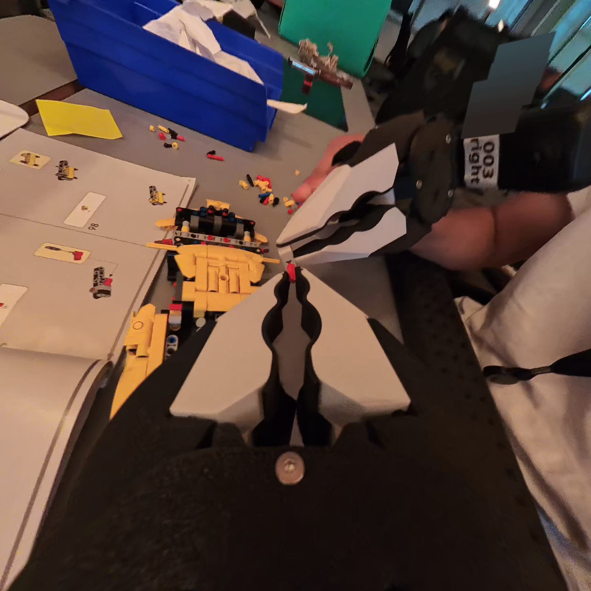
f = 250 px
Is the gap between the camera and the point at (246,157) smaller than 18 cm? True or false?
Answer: false
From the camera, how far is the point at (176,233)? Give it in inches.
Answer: That's 9.7 in.
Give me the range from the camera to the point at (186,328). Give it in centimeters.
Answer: About 20.0 cm.
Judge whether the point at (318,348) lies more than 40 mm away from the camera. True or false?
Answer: true
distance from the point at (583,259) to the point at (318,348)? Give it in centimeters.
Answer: It comes to 35.2 cm.
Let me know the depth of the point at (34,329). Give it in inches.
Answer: Roughly 7.1 in.
